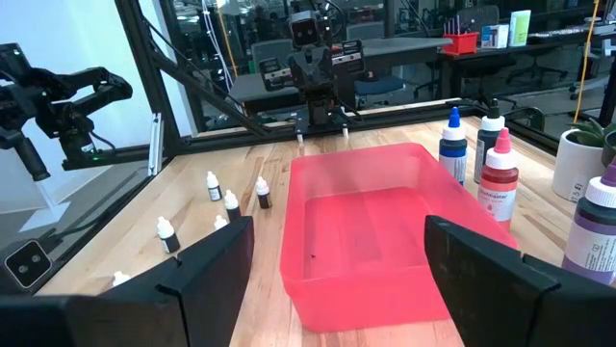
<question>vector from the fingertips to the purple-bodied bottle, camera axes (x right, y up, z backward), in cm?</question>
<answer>22.0, -5.3, -14.8</answer>
